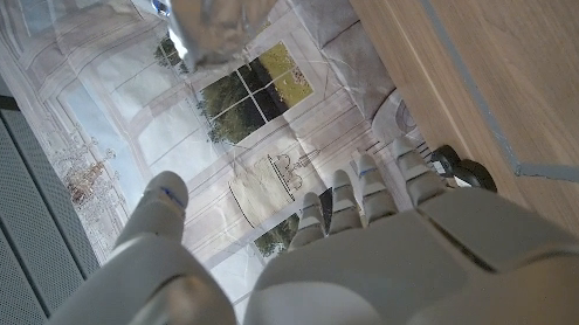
What's the depth of the point at (x=92, y=30) in this frame?
69.7 centimetres

Let me know the depth of the point at (x=418, y=23).
36.7 centimetres

Compute the depth of the point at (x=55, y=57) in camera coordinates.
70.3 centimetres

